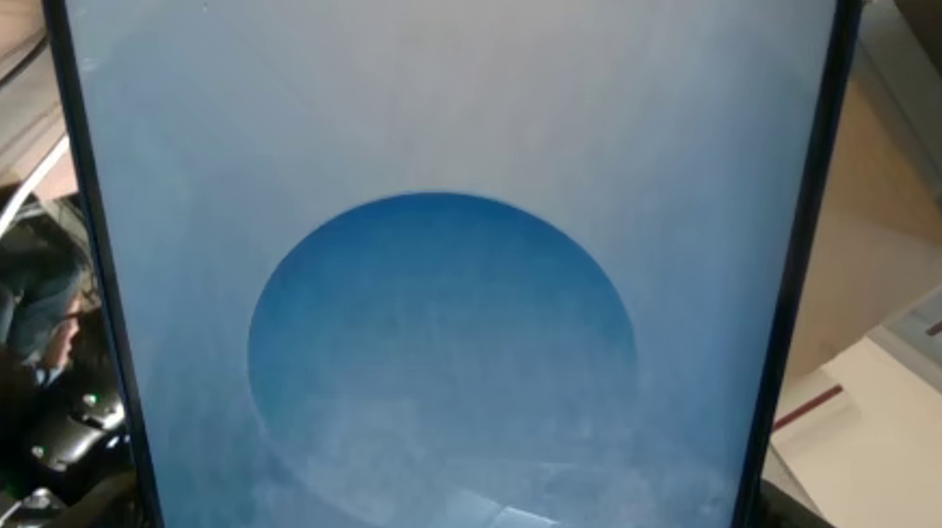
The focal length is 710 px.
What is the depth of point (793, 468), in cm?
308.8
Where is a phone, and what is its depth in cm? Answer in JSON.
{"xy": [453, 104], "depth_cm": 6.8}
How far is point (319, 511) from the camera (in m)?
0.085
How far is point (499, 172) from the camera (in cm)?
7.0
